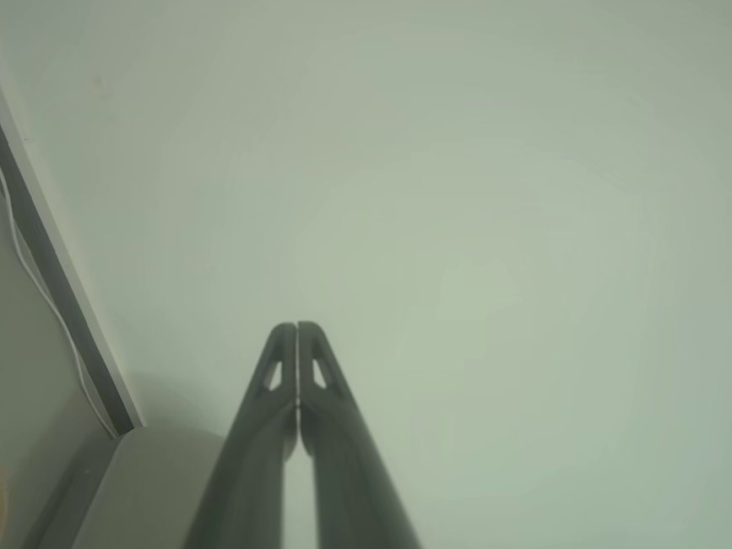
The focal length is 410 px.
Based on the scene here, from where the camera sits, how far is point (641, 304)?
0.754m

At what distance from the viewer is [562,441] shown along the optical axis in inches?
35.81

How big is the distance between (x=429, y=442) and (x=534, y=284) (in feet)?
1.371

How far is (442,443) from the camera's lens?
35.66 inches

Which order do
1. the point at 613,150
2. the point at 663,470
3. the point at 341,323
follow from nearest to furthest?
the point at 613,150, the point at 341,323, the point at 663,470

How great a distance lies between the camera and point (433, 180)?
2.085 ft

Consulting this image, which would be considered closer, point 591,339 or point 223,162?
point 223,162

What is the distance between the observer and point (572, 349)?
79.5 centimetres

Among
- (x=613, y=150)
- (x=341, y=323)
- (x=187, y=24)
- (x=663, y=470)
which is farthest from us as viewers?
(x=663, y=470)

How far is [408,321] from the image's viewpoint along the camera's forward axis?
2.456 ft

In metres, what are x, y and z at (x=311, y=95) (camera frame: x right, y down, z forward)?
(-0.075, -0.245, 0.572)

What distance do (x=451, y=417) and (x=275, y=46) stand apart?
29.30 inches

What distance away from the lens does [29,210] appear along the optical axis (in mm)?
600

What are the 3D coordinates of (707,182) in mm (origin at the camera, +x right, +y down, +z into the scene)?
(494, -132, 659)

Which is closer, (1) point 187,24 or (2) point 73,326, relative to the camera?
(1) point 187,24

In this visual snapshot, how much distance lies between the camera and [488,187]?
0.643m

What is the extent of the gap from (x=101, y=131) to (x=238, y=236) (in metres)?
0.253

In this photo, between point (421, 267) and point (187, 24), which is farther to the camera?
point (421, 267)

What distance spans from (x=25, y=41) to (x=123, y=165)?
0.200 metres

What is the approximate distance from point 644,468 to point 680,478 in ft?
0.331

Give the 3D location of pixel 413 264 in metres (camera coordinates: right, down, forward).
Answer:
(0.077, -0.014, 0.698)

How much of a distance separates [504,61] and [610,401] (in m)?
0.675

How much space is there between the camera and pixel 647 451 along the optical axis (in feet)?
3.062
